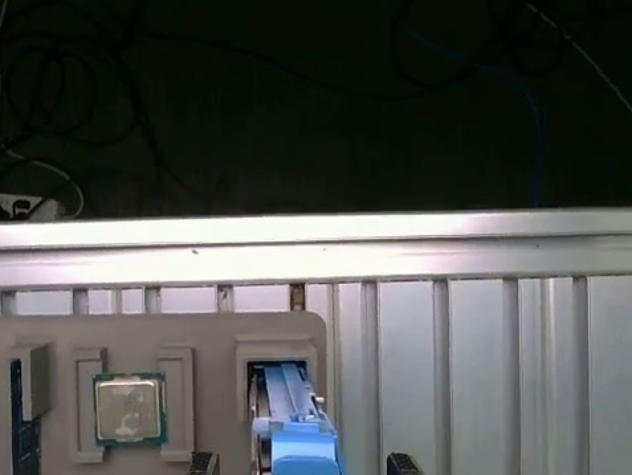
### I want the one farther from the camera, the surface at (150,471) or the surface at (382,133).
the surface at (382,133)

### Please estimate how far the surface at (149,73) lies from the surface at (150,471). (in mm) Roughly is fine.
1005 mm

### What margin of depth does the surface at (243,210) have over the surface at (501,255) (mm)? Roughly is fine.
814 mm

